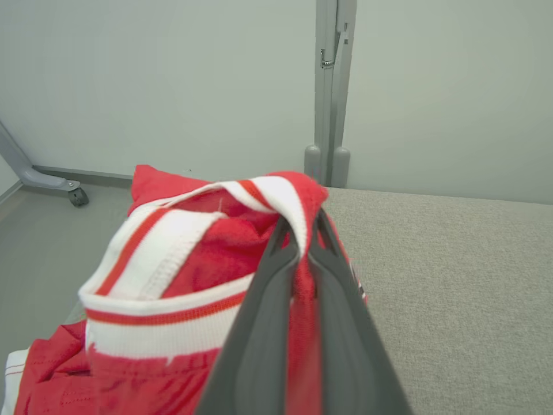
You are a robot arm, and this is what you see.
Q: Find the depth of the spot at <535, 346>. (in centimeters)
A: roughly 19.6 centimeters
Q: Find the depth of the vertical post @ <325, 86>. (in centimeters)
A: roughly 49.5 centimeters
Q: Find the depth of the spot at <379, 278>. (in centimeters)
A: roughly 25.2 centimeters
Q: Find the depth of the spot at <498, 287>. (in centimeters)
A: roughly 23.2 centimeters
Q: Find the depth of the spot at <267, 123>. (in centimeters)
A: roughly 56.9 centimeters
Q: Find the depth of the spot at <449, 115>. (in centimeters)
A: roughly 48.9 centimeters
